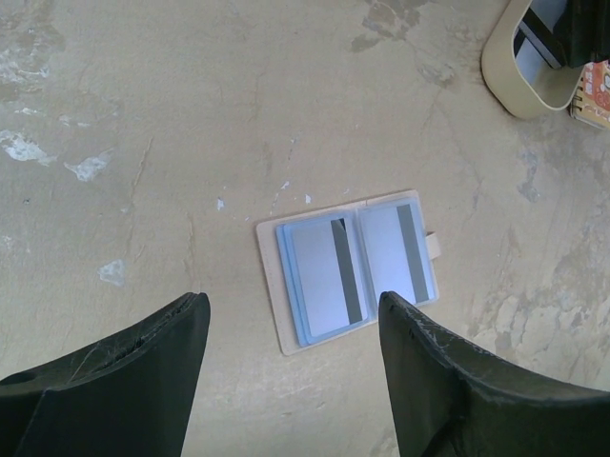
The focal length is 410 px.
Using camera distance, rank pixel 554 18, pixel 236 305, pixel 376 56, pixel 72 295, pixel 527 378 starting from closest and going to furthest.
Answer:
1. pixel 527 378
2. pixel 72 295
3. pixel 236 305
4. pixel 376 56
5. pixel 554 18

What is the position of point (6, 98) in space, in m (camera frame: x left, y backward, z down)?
(0.179, -0.248, -0.078)

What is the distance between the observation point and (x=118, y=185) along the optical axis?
0.27 metres

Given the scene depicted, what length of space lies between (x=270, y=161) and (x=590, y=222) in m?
0.42

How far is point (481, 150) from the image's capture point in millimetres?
416

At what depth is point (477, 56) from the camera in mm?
422

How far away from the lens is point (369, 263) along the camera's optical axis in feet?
1.11

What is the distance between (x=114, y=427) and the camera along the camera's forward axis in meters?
0.08

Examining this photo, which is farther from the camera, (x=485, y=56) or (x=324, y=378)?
(x=485, y=56)

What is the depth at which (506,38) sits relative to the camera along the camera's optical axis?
0.40 meters

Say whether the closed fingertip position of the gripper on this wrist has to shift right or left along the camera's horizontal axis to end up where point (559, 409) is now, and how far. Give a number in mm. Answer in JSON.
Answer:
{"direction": "right", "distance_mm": 31}

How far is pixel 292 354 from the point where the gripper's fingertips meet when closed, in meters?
0.18

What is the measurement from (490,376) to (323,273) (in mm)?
252

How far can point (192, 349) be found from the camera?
127 mm

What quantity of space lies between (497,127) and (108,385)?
448 mm

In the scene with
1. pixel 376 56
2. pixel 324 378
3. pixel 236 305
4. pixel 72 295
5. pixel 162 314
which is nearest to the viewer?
pixel 162 314

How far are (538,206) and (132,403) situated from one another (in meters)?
0.47

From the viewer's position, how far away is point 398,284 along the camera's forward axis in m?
0.35

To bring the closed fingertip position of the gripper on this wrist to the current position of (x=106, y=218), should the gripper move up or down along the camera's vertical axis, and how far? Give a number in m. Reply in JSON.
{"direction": "up", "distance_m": 0.033}

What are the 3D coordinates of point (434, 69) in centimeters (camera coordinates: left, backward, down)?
(-12.6, -39.5, -15.4)

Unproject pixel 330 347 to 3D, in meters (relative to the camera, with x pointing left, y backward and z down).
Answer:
(-0.021, -0.330, 0.096)

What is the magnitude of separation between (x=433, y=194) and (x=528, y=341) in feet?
0.65

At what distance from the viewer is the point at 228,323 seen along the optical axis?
29.7cm

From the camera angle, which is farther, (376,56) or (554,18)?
(554,18)

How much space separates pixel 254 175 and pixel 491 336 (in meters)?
0.29

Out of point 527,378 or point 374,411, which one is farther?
point 374,411

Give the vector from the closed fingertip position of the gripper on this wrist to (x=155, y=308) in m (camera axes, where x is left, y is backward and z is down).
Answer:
(0.096, -0.129, 0.028)
